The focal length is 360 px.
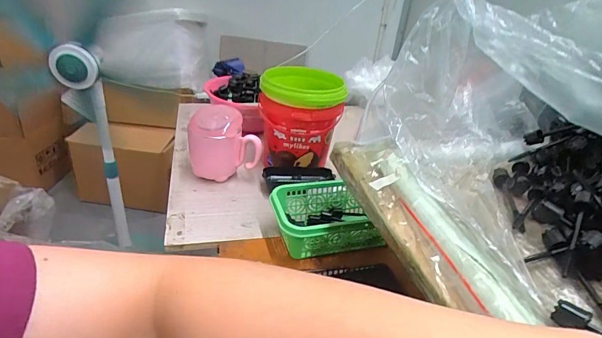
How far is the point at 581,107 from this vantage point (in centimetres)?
24.2

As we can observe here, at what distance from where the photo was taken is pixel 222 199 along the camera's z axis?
531mm

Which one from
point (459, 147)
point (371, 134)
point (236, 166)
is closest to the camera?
point (459, 147)

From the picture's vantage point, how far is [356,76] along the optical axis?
898 millimetres

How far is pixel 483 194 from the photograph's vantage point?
11.53 inches

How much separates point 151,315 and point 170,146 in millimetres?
1358

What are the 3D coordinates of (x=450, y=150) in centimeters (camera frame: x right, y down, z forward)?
(14.1, -1.8, 34.1)

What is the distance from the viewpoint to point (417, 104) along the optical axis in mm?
310

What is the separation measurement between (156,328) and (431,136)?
0.270m

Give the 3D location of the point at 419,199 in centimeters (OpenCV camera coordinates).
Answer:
(9.6, 2.5, 29.5)

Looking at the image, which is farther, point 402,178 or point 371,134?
point 371,134

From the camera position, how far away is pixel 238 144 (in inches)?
21.03

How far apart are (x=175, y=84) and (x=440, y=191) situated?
1.479 m

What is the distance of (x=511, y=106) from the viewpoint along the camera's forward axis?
412 millimetres

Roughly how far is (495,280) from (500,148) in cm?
22.2

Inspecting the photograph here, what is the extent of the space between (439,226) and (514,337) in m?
0.138

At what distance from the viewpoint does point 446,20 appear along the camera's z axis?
0.947 ft

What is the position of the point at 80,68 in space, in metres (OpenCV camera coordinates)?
(-0.524, -0.240, 0.860)

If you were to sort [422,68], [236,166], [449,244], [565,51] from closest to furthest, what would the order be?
1. [565,51]
2. [449,244]
3. [422,68]
4. [236,166]

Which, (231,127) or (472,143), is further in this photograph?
(231,127)

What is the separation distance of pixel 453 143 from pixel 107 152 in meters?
1.034

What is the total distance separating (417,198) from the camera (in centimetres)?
29.7

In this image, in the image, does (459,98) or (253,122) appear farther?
(253,122)
